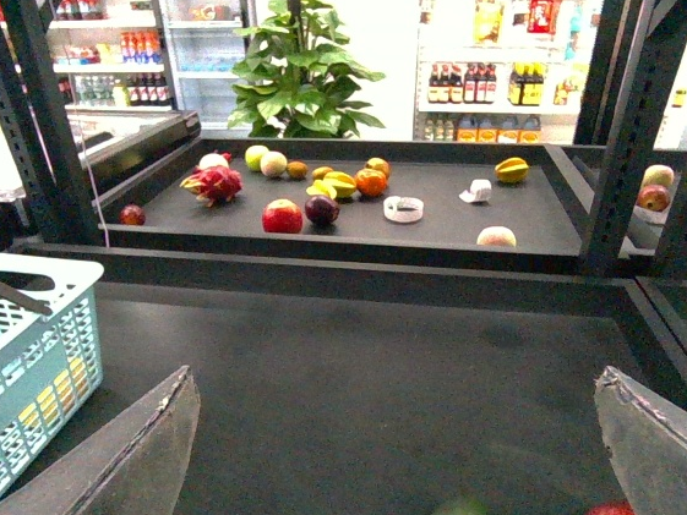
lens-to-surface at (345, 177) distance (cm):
131.5
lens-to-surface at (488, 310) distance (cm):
85.8
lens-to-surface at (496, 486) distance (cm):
55.5
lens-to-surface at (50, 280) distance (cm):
69.0
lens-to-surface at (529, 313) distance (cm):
84.8
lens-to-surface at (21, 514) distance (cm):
6.0
